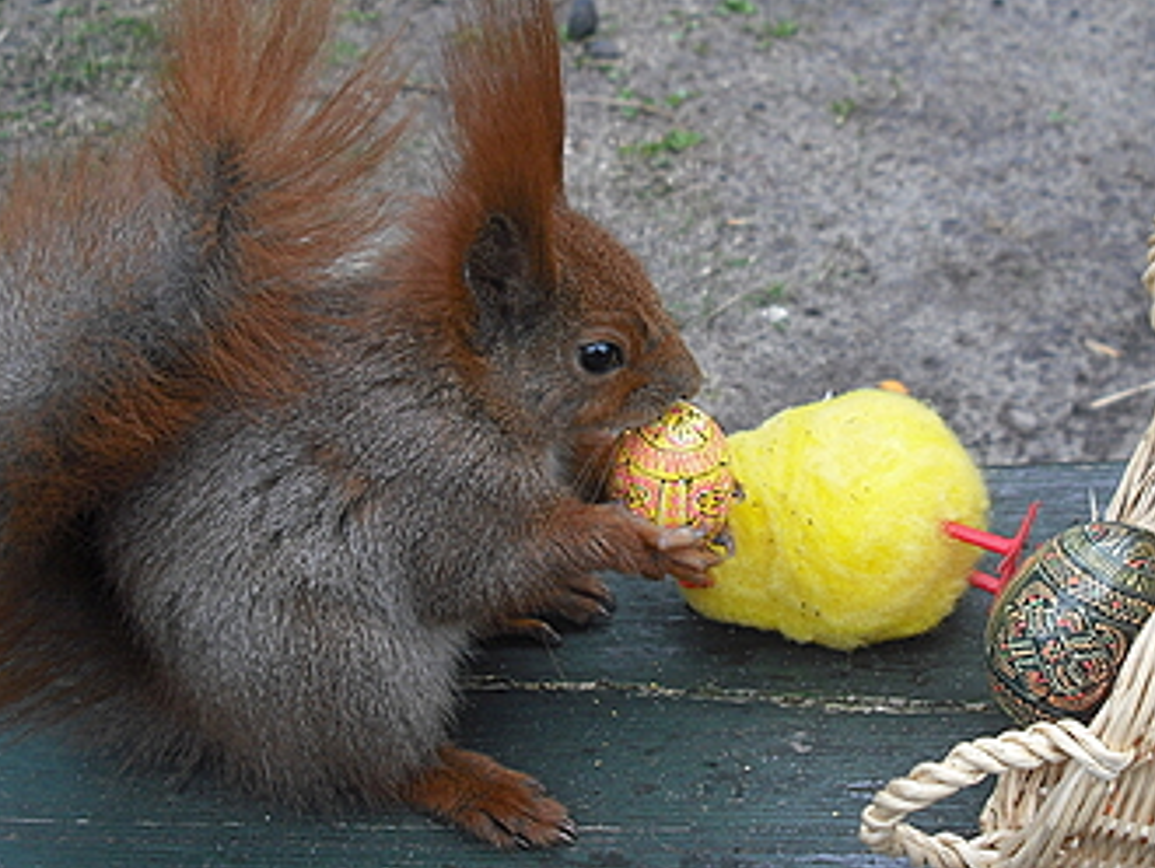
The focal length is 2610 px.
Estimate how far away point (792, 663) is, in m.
0.574
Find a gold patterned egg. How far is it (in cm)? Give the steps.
Position in the image: (1072, 621)
Endpoints: (1006, 712), (1139, 530)
Size in pixels = √((1139 − 1006)² + (712 − 530)²) = 225 px
Physical size ≈ 4.3 cm
Distance = focal length × physical size / size in pixels = 2610 × 4.3 / 225 = 49.9 cm
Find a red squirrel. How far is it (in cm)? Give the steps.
Position in the image: (271, 411)
Endpoints: (61, 719), (551, 12)
Size in pixels = √((551 − 61)² + (719 − 12)²) = 860 px
Physical size ≈ 17.0 cm
Distance = focal length × physical size / size in pixels = 2610 × 17.0 / 860 = 51.6 cm
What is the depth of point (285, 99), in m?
0.493
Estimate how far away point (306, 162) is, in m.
0.492
